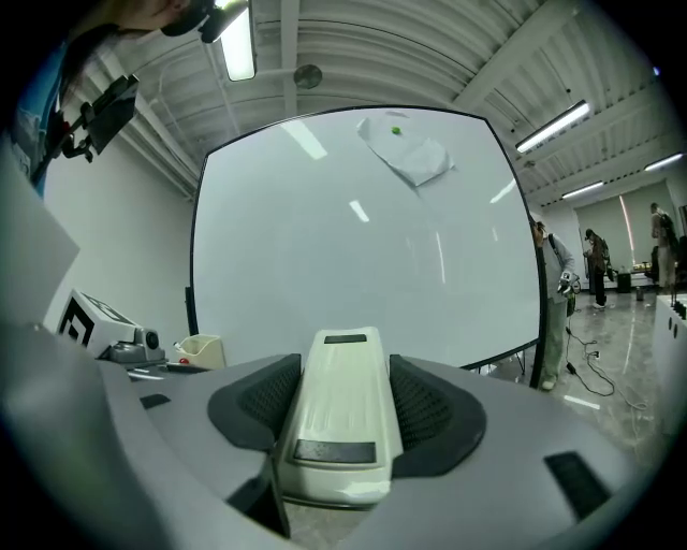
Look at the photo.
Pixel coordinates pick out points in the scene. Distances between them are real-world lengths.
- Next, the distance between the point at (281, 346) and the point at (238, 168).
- About 25.4in.
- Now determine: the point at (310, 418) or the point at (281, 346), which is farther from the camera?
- The point at (281, 346).
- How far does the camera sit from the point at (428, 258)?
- About 16.2in.
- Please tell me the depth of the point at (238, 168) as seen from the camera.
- About 18.9in.
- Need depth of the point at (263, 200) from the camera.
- About 18.1in.
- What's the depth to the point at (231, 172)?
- About 19.0in.
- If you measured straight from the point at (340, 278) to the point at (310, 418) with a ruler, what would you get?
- About 14.5in.
